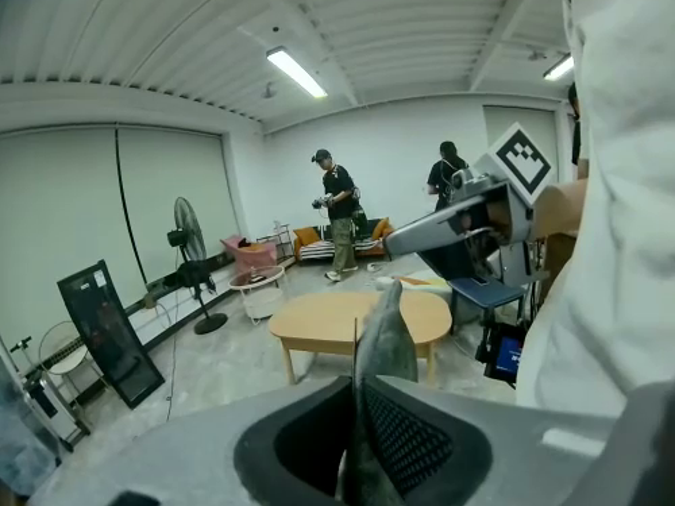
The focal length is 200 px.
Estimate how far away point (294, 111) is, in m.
3.20
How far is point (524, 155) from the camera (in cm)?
15.5
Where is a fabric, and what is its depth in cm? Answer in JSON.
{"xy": [343, 239], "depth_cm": 282.7}
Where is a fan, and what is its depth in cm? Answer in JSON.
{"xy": [186, 235], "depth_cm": 180.2}
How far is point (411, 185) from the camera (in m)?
3.30
